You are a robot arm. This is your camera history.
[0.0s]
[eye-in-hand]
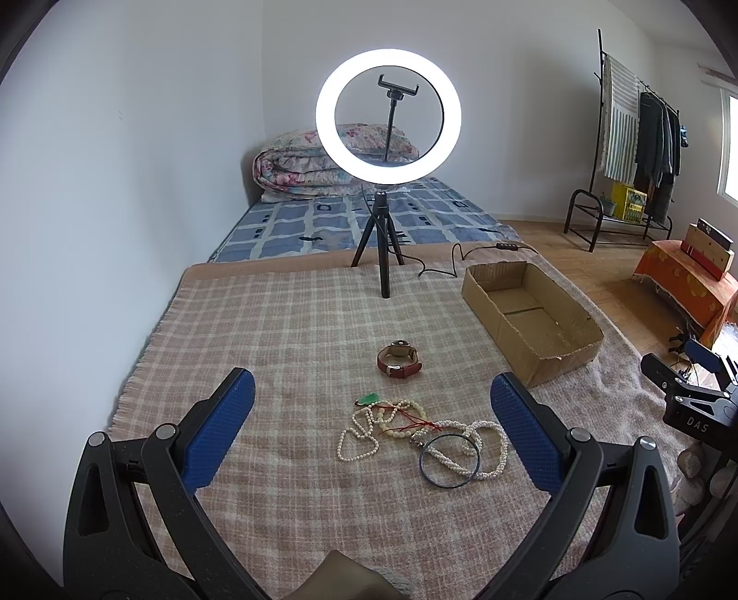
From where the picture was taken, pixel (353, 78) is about 38cm away.
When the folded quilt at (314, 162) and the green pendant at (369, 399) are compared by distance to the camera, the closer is the green pendant.
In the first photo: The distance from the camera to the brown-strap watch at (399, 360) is 42cm.
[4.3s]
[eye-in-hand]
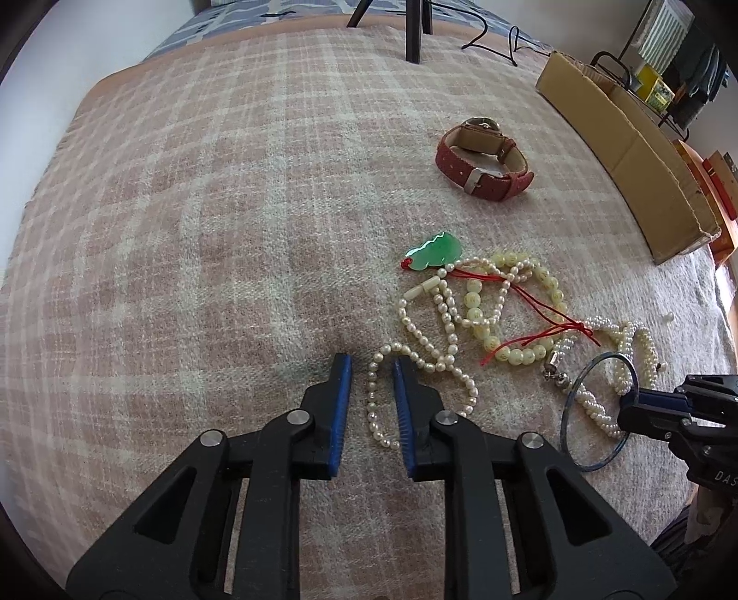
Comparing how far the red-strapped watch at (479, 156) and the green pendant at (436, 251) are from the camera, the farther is the red-strapped watch.
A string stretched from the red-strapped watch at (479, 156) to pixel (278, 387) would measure 19cm.
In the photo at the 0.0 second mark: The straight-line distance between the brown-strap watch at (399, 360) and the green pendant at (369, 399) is 9cm.
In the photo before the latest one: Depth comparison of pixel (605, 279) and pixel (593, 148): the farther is pixel (593, 148).
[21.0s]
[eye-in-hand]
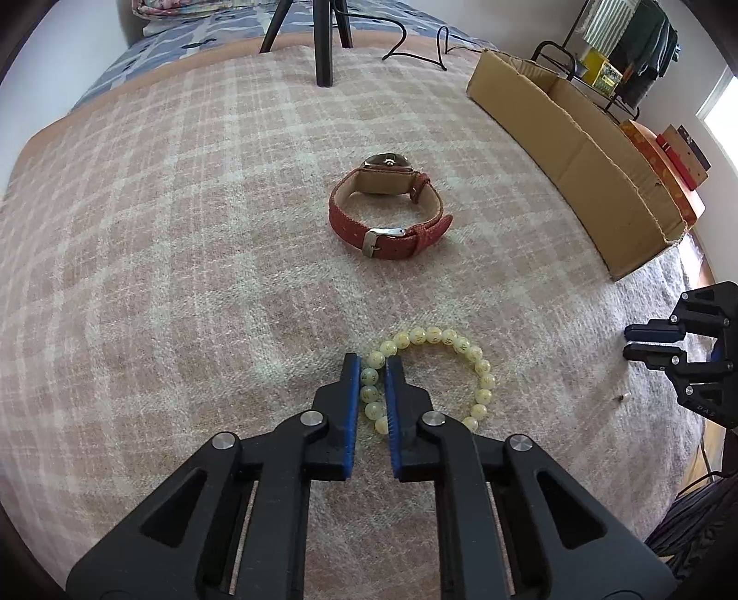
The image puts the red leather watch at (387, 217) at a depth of 15cm.
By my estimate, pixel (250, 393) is 11cm from the camera.
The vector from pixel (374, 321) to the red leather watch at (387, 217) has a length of 6cm.
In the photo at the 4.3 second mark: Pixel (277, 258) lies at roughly 13cm from the camera.
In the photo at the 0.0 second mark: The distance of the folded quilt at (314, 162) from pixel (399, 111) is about 74cm.
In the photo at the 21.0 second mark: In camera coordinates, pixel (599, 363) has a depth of 14cm.
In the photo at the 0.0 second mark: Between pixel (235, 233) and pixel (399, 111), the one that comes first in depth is pixel (235, 233).
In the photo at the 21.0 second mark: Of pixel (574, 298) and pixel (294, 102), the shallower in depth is pixel (574, 298).
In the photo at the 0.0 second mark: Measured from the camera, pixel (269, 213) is 109cm away.
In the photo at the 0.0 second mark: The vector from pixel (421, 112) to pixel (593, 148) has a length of 157cm.
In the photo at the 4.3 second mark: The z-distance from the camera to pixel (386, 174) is 15cm.
